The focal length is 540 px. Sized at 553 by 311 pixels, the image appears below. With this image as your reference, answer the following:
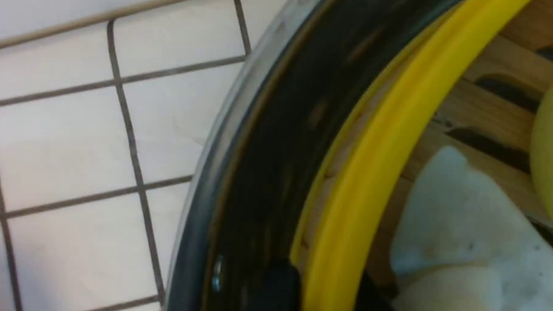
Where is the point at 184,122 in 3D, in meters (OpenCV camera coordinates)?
(-0.031, -0.011, 0.189)

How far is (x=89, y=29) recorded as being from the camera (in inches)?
7.49

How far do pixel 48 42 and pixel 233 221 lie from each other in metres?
0.10

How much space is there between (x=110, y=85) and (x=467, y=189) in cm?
12.6

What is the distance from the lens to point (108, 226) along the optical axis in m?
0.18

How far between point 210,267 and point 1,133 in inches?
3.84

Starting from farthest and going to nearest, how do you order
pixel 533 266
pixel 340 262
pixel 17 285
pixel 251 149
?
1. pixel 17 285
2. pixel 251 149
3. pixel 533 266
4. pixel 340 262

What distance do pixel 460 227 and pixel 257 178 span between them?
0.05 m

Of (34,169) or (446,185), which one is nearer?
(446,185)

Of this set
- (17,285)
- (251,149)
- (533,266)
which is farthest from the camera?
(17,285)

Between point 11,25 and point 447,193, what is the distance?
0.15 meters

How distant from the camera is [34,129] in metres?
0.19

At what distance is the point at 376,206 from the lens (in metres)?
0.08

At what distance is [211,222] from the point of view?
0.14 metres

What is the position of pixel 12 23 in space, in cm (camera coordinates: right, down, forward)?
(-8.7, -4.3, 18.7)

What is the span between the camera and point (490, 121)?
125mm

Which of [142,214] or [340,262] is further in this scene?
[142,214]

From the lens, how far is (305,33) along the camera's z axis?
0.13 m

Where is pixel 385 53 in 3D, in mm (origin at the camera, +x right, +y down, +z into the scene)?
(25, -24, 125)

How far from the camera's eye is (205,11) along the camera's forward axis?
0.19 meters

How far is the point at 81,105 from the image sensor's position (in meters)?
0.19

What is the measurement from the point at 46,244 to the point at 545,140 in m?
0.15

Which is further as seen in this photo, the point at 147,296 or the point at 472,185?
the point at 147,296
